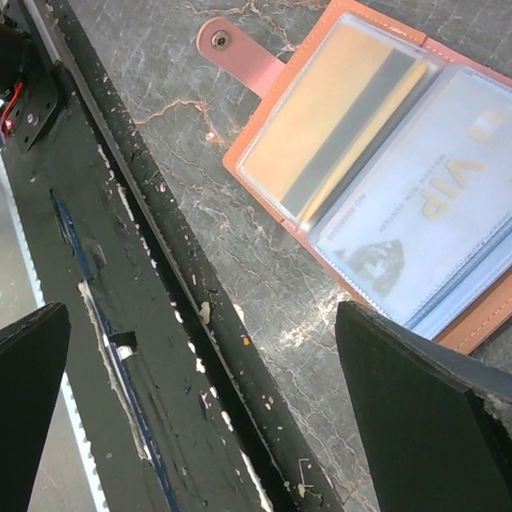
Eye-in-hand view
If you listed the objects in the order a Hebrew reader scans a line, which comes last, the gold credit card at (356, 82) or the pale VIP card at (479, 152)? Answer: the gold credit card
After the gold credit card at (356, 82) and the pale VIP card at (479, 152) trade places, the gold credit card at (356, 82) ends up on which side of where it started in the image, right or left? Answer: right
